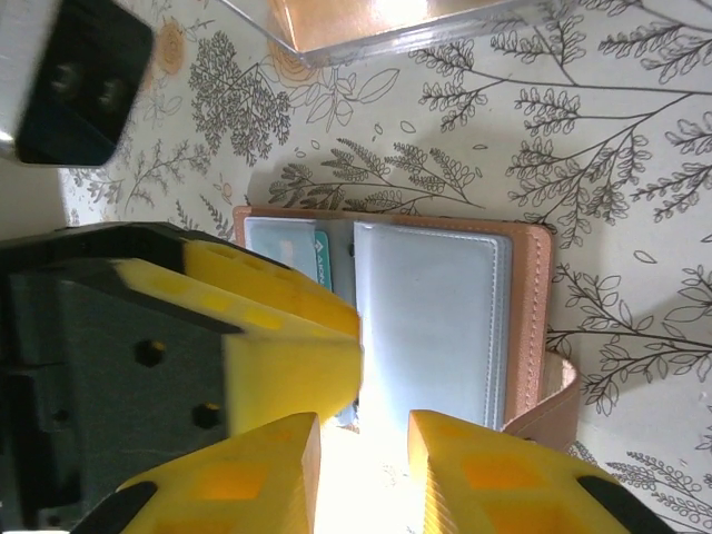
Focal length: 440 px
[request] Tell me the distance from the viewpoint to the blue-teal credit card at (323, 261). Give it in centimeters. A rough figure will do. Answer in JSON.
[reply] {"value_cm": 18}
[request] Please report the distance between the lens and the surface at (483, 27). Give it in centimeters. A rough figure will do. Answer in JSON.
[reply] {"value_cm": 13}
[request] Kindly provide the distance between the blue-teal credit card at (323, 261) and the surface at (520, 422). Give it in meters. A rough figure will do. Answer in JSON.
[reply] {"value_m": 0.10}
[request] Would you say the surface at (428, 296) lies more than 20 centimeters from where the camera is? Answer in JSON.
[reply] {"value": false}
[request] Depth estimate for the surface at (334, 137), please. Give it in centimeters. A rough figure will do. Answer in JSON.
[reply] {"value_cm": 18}
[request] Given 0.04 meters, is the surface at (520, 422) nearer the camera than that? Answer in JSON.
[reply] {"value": false}
